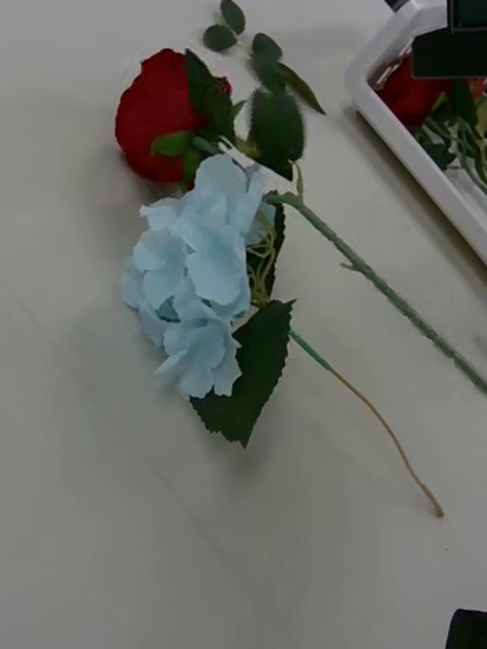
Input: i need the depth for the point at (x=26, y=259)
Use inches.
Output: around 12.7 in
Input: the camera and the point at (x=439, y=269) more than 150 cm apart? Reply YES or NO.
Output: NO
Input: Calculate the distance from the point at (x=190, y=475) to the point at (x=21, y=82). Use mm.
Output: around 302 mm
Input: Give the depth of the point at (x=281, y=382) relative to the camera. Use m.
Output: around 0.393 m
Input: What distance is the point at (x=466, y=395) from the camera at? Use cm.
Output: around 52.2 cm
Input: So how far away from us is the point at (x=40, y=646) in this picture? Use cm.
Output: around 22.9 cm
